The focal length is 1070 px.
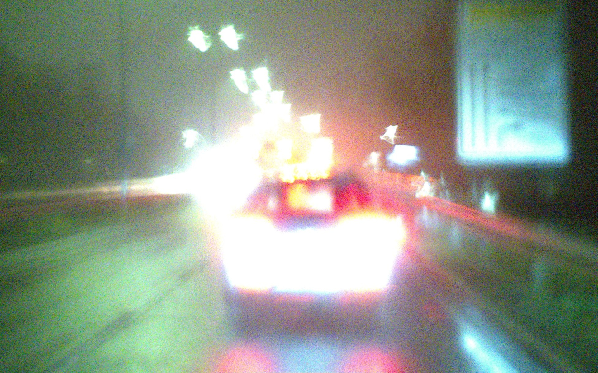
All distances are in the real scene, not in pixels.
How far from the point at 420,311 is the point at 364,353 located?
1021 millimetres

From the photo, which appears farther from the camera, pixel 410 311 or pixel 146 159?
pixel 146 159

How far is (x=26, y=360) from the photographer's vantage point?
28.1 feet

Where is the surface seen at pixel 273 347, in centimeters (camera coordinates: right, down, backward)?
(-20, 144, -937)

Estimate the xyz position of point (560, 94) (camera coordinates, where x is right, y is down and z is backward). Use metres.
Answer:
(5.23, -1.75, -21.21)

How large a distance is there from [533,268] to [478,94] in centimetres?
650

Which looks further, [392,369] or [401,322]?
[401,322]

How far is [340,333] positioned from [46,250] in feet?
37.4

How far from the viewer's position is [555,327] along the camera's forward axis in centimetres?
1009

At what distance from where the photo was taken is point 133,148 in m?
37.4

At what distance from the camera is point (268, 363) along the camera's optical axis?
854cm

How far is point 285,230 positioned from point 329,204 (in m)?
0.48

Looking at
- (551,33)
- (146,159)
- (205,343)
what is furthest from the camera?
(146,159)

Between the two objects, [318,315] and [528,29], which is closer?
[318,315]

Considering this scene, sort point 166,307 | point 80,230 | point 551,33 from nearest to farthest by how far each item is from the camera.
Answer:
1. point 166,307
2. point 551,33
3. point 80,230

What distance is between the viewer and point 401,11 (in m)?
21.3

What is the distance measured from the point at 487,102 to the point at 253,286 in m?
12.5

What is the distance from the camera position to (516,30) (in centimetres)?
2120

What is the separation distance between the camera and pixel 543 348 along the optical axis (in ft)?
29.8

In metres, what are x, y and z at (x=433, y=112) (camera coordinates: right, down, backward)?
(2.74, -1.40, -21.40)

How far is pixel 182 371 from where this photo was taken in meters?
8.24

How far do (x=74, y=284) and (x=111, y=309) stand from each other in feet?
8.49

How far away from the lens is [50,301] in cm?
1241
